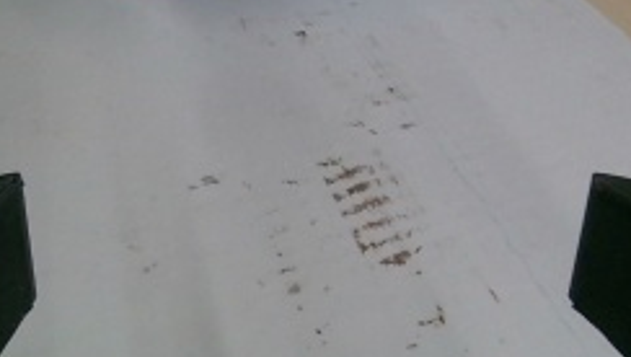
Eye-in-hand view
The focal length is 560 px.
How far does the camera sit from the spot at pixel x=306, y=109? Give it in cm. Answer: Maybe 34.1 cm.
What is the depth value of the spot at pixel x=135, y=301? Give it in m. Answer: Estimated at 0.245 m.
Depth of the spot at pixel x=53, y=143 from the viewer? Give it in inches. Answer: Roughly 11.5 in.
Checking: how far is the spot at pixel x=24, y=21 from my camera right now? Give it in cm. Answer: 35.4 cm from the camera.
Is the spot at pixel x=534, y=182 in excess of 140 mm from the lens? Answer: Yes.
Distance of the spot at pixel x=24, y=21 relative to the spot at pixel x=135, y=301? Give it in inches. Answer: Somewhere around 8.8 in.
